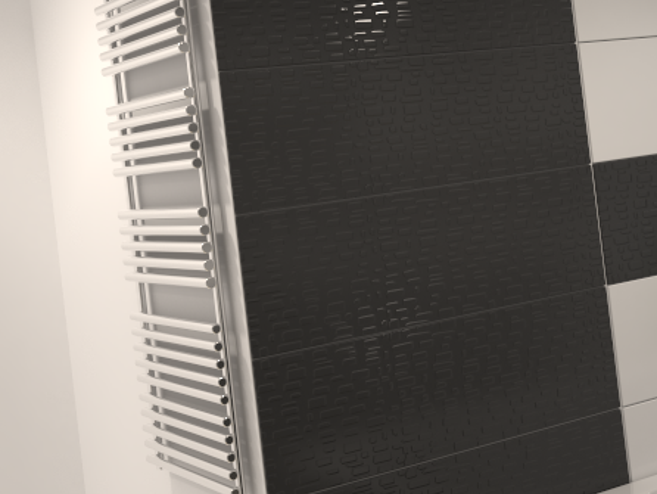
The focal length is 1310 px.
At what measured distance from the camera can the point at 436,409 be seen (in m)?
2.77

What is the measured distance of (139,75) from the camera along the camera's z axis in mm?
2901

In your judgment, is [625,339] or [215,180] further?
[625,339]

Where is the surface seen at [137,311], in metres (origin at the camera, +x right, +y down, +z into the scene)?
(-0.44, 0.15, 3.10)

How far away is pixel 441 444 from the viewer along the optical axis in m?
2.77

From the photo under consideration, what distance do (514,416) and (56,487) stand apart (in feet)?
4.53

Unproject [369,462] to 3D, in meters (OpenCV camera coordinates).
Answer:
(0.08, 0.43, 2.69)

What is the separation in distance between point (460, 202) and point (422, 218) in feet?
0.34

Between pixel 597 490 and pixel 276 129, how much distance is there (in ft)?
3.67

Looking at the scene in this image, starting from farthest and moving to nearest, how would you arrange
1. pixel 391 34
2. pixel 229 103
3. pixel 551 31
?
pixel 551 31 > pixel 391 34 > pixel 229 103

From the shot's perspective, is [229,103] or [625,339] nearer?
[229,103]

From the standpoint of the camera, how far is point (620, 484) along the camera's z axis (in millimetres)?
3000

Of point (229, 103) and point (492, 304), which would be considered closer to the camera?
point (229, 103)

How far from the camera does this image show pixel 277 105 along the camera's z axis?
8.48 feet

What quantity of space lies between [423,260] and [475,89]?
391mm

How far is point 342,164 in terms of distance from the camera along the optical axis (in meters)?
2.65

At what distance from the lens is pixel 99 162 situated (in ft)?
10.5

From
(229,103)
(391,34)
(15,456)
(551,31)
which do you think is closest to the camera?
(229,103)

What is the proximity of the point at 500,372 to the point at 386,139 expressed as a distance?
57 cm

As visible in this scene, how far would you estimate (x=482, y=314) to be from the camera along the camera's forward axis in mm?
2819

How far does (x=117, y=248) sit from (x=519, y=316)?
38.7 inches

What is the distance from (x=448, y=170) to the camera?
2.77 metres

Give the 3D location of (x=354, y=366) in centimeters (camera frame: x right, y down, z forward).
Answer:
(5, 24, 267)
